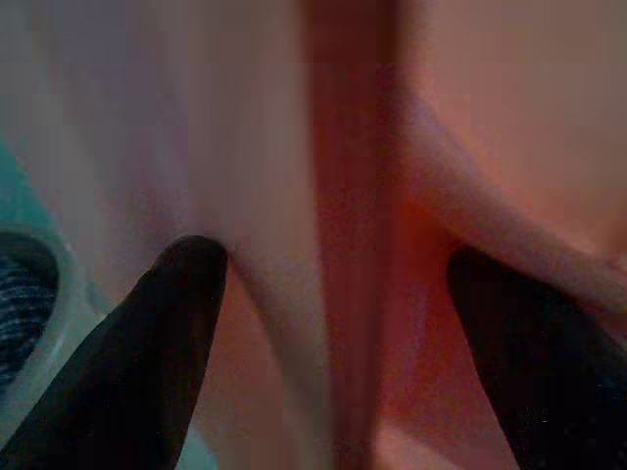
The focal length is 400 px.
Question: Checking: how far is the spot at (458,295) from my camera right now? (Unit: metres)
Answer: 0.084 m

Question: Give me the depth of the spot at (112,167). (Unit: metres)
Answer: 0.098 m

Question: What is the direct line distance between the spot at (112,167) and the spot at (458,295)? (Unit: metres)
Answer: 0.087 m

Question: Straight-line distance, the spot at (219,268) to the spot at (165,322)? (Unit: metres)
Answer: 0.019 m

Question: Does the spot at (219,268) sit beyond the 0.05 m mark from the camera?
Answer: yes

Question: Which is farther away in this picture, the spot at (121,168) or the spot at (184,403)?
Answer: the spot at (121,168)

Question: quick q: the spot at (165,322) under 0.14 m from the cam?
Answer: yes

